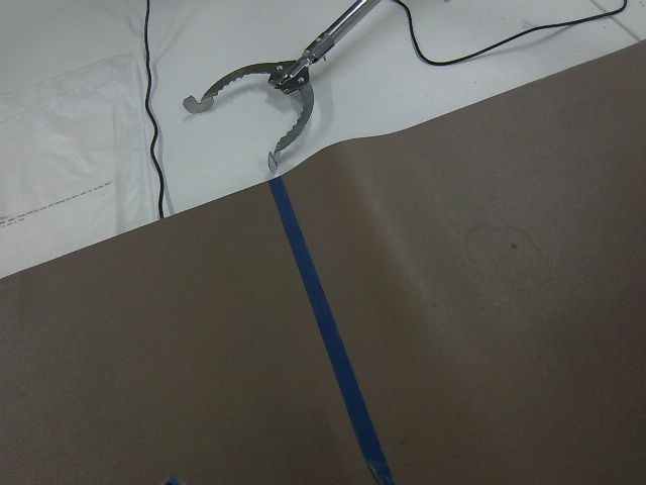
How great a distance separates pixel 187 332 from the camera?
287 mm

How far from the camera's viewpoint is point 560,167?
303 mm

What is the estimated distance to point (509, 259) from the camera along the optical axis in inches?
10.88

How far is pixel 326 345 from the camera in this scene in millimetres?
268

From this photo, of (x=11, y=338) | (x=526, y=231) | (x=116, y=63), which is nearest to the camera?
(x=526, y=231)

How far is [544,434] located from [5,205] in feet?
1.839

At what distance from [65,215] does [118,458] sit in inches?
12.81

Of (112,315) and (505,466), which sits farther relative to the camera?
(112,315)

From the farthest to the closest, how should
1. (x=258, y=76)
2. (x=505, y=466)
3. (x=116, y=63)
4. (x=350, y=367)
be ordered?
(x=116, y=63), (x=258, y=76), (x=350, y=367), (x=505, y=466)

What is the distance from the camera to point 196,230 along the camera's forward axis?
1.066 feet

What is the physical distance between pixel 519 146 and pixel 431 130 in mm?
60

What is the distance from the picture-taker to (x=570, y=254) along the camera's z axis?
27.2 cm

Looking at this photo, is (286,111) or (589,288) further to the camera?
(286,111)

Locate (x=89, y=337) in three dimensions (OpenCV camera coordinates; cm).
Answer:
(-14.8, 5.8, 29.6)

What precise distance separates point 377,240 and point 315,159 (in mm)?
82

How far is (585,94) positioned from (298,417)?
0.292m

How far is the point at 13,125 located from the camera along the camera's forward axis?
0.588 meters

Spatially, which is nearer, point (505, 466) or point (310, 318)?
point (505, 466)

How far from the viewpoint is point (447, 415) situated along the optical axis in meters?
0.238

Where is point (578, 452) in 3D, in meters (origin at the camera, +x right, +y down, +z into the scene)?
(0.120, 0.097, 0.220)

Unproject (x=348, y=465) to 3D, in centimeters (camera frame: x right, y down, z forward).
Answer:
(1.3, 11.0, 23.5)

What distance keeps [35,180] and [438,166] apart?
0.457m

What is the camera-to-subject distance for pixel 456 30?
1.811ft
